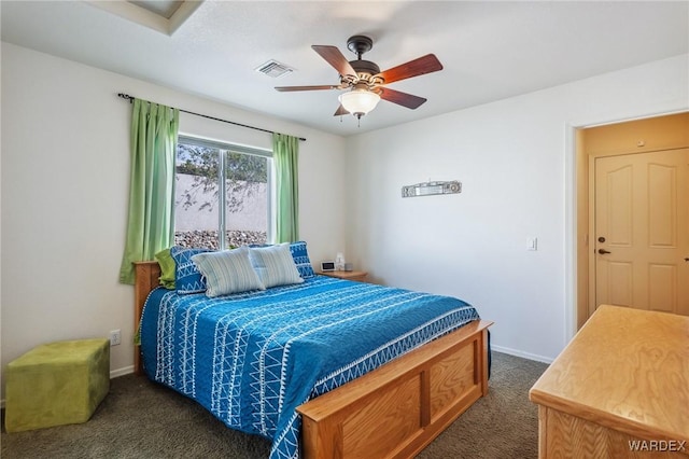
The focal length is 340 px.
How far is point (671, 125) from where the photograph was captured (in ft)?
11.4

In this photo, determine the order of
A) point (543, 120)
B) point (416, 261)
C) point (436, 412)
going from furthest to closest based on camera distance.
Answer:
point (416, 261) > point (543, 120) > point (436, 412)

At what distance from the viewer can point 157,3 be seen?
6.86 ft

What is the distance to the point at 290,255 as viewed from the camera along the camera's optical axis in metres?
3.35

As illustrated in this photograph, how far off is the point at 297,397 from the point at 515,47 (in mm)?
2594

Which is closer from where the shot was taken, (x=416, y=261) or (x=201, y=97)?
(x=201, y=97)

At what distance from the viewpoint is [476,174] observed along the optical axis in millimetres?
3611

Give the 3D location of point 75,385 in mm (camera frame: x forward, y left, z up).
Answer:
(2166, 1688, -978)

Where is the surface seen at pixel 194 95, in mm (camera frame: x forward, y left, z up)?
(3314, 1444, 1289)

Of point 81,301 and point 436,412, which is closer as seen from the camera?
point 436,412

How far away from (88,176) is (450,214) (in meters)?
3.39

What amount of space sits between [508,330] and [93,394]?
346cm

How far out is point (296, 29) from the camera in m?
2.16

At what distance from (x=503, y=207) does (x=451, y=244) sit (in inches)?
26.4

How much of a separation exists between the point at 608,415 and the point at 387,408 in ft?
3.72

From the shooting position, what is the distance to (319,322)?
1.98 m

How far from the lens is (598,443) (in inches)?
31.3

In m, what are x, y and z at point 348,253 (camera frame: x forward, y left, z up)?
(4.86, -0.05, -0.34)

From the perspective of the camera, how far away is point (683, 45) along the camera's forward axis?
2381 millimetres

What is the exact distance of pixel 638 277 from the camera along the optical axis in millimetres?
3650

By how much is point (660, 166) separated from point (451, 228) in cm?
215

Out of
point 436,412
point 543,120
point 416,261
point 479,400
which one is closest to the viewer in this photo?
point 436,412

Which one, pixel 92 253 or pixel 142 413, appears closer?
pixel 142 413
